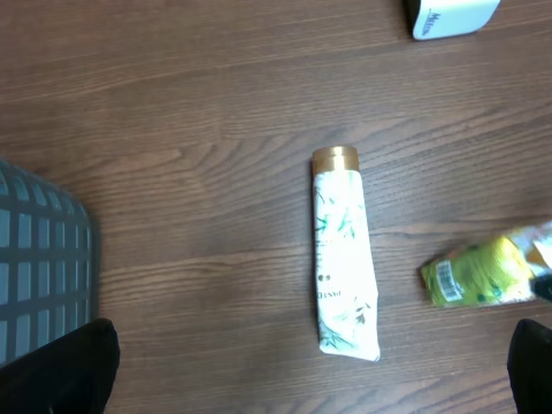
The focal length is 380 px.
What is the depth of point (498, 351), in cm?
39.1
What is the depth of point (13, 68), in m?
0.419
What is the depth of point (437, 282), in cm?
36.5
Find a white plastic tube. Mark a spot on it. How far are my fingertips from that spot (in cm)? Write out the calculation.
Where the fingertips would meet: pixel (302, 340), depth ≈ 9.5 cm
White plastic tube: pixel (344, 265), depth ≈ 35.6 cm
Ahead = object depth - fingertip depth = 35.6 - 9.5 = 26.1 cm
Right of the fingertips ≈ 3.7 cm
Down from the fingertips ≈ 2.0 cm
Distance = √(ahead² + right² + down²) = √(26.1² + 3.7² + 2.0²) = 26.4 cm
